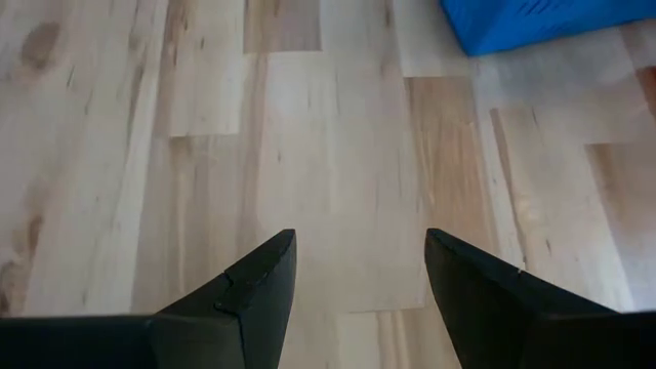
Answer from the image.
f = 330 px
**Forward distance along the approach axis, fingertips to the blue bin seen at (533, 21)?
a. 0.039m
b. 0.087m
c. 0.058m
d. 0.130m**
b

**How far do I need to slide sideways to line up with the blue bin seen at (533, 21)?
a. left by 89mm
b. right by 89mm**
b

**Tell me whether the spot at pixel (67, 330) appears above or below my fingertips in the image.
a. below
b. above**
a

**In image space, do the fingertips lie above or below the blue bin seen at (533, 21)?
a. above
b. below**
b

